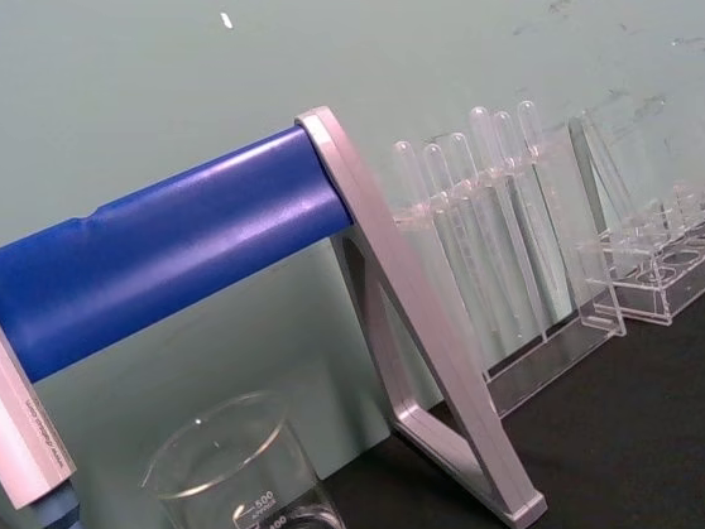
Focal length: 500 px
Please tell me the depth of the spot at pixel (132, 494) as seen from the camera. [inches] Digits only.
15.4
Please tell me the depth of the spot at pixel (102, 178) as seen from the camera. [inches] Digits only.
14.4
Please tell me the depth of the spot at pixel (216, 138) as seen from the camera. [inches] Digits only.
15.4
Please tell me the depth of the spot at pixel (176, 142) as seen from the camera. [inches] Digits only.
15.0
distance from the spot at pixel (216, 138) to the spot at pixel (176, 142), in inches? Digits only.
1.2
